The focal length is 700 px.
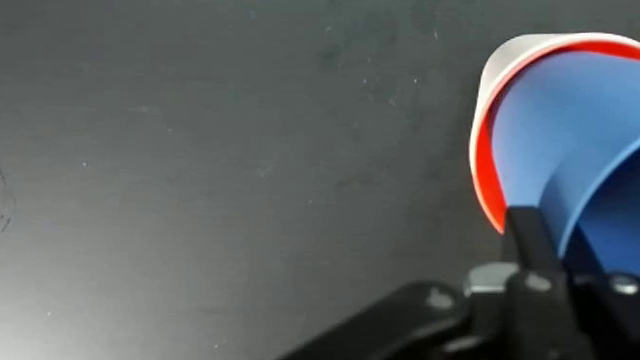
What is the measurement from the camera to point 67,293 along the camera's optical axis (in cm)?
49.6

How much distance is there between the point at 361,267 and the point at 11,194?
0.745 feet

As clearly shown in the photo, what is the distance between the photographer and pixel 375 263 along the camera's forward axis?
459 millimetres

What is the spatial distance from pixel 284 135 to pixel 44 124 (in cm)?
14.7

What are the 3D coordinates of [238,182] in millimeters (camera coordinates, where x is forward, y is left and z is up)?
(454, 50, -2)

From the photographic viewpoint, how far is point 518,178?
0.664 ft

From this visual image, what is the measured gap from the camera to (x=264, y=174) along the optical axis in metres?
0.450

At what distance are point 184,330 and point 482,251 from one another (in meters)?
0.208

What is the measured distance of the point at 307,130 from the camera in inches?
17.20

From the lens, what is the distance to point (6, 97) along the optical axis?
18.02 inches

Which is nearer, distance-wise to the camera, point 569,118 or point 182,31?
point 569,118

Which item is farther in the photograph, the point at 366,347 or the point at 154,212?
the point at 154,212

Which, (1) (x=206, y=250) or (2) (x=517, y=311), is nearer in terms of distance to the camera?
(2) (x=517, y=311)

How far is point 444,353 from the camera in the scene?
116 mm

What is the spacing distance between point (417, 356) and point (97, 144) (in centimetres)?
38.3

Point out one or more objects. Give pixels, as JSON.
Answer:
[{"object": "red cup", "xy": [488, 176]}]

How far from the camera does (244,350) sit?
1.617 feet

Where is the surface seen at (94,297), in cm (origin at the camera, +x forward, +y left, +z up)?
(49.4, 14.8, -7.8)
